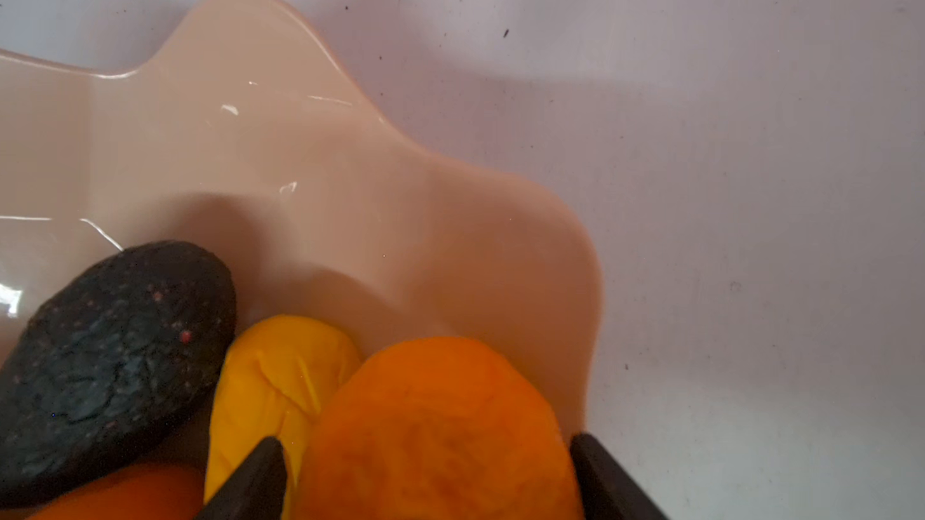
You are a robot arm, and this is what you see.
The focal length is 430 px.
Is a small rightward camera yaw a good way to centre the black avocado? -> no
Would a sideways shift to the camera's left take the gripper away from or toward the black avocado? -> toward
